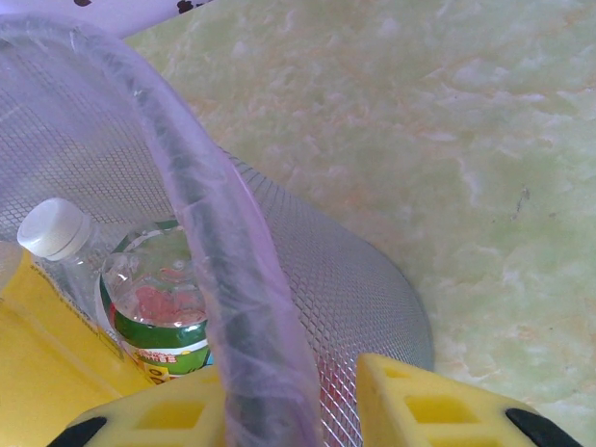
Question: Compute the depth of the spot at <423, 259> in camera coordinates. (Unit: mm) Answer in a sentence.
Answer: The camera sees the spot at <423, 259> at a depth of 312 millimeters.

Question: Compute the depth of the spot at <12, 34> in camera coordinates. (Unit: mm) Answer in a sentence.
Answer: In camera coordinates, the spot at <12, 34> has a depth of 110 millimeters.

Question: please estimate depth for the spot at <458, 99>
(Unit: mm) Answer in a sentence.
Answer: The range from the camera to the spot at <458, 99> is 321 millimeters.

Question: Estimate the real-world distance between the spot at <454, 109> and the spot at <423, 259>. (Unit: mm) Answer in a sentence.
Answer: The direct distance between the spot at <454, 109> and the spot at <423, 259> works out to 132 millimeters.

